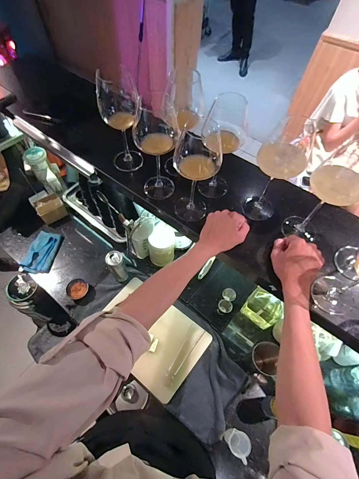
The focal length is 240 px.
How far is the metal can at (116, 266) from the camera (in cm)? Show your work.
Edges: (112, 250), (121, 283)
Real size: about 11.7 cm
Size in pixels = sqrt((121 - 112)^2 + (283 - 250)^2) = 34 px
Distance = focal length * real size / size in pixels = 240 * 11.7 / 34 = 82.6 cm
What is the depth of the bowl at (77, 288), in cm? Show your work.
Edges: (65, 289), (89, 289)
Real size: about 8.4 cm
Size in pixels = 89 - 65 = 24 px
Distance = focal length * real size / size in pixels = 240 * 8.4 / 24 = 84.0 cm
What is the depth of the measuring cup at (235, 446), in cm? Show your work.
Edges: (227, 429), (247, 464)
Real size: about 10.4 cm
Size in pixels = sqrt((247 - 227)^2 + (464 - 429)^2) = 40 px
Distance = focal length * real size / size in pixels = 240 * 10.4 / 40 = 62.4 cm
